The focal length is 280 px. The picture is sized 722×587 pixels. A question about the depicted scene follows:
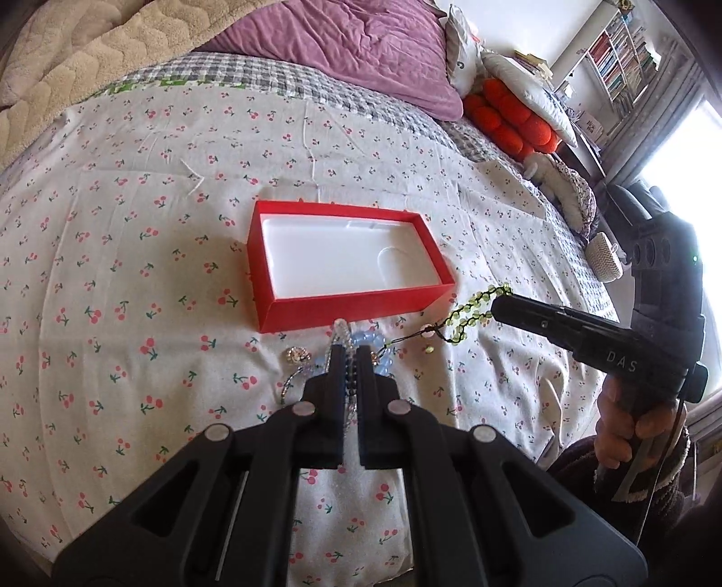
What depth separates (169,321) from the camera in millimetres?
177

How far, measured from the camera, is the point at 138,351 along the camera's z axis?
15.5cm

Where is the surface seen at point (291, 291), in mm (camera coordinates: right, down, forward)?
(-42, 5, 202)

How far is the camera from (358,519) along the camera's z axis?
0.156 m

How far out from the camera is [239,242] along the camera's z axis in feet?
0.800

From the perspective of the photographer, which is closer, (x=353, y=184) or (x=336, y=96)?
(x=353, y=184)

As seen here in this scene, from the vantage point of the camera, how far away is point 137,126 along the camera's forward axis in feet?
0.813

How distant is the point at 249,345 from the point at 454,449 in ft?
0.561

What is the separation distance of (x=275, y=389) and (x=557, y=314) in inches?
7.93

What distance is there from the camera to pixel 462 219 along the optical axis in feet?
1.449

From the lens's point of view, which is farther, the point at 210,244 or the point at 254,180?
the point at 254,180

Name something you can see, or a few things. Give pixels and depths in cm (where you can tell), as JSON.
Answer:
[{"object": "small sparkly ring", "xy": [295, 355]}, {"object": "green bead bracelet", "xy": [470, 311]}, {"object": "light blue bead bracelet", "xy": [365, 339]}, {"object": "red box", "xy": [361, 306], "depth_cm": 22.7}]

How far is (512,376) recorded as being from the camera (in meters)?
0.299

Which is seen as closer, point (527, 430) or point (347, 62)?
point (527, 430)

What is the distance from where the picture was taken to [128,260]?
0.597 feet

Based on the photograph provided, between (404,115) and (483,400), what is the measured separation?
1.855ft

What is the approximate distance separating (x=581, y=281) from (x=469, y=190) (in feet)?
1.235

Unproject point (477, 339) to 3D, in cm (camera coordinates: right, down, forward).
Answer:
(16.0, 6.8, 31.6)
